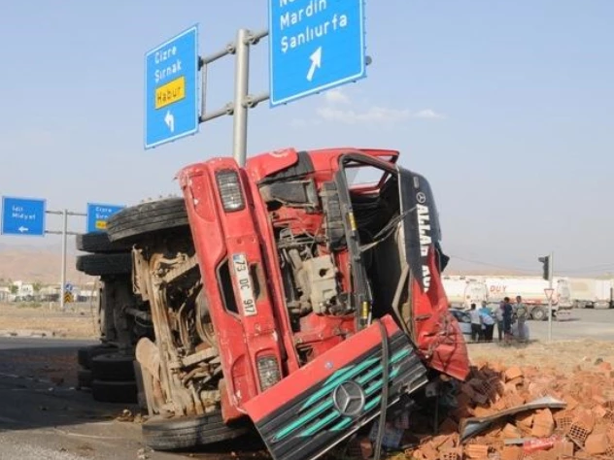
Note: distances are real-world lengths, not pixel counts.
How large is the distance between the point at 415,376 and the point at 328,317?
0.86m

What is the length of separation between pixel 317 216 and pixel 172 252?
1619mm

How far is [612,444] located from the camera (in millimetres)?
7953

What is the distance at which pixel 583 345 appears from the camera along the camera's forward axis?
28790 mm

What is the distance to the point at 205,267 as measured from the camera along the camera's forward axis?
7237 mm

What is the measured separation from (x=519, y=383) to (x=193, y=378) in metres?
3.91

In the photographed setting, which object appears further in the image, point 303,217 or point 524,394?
point 524,394

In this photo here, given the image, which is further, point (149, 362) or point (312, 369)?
point (149, 362)

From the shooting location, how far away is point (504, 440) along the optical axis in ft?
26.7

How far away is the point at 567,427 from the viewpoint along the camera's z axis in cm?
821

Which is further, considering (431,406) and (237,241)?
(431,406)

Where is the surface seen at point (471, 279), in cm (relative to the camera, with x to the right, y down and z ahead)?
(1311, 406, 7125)

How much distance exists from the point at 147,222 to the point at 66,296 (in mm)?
52884

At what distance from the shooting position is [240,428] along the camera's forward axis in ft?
24.8

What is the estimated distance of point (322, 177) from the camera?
7737mm

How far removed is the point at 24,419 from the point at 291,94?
5.83 m

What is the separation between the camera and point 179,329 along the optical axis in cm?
833

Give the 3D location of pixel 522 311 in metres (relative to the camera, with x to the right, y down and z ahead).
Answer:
(7.52, 2.87, 31.34)

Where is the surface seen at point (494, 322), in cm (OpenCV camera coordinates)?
(697, 348, 3313)

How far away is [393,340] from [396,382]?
35cm

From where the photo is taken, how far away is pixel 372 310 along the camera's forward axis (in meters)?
7.86
